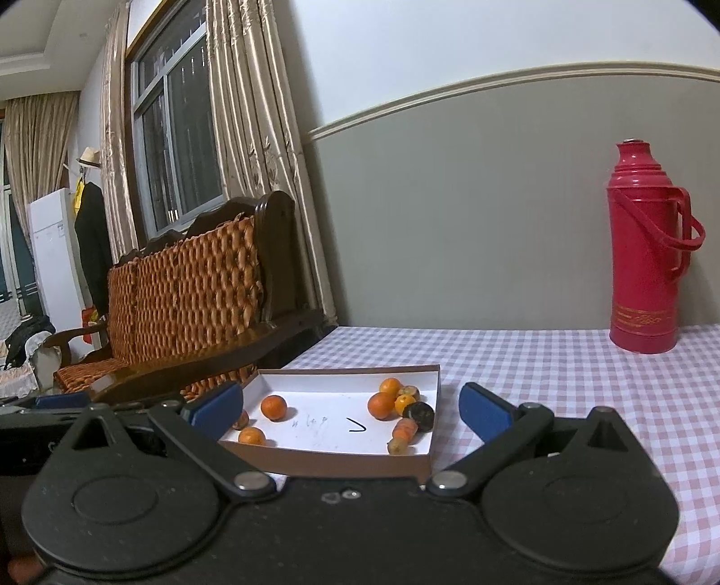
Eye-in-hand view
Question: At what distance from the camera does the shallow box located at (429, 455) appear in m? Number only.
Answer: 0.307

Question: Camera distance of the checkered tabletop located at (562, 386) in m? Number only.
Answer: 0.424

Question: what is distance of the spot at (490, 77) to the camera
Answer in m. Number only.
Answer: 0.557

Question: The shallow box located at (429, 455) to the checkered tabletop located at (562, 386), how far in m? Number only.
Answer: 0.268

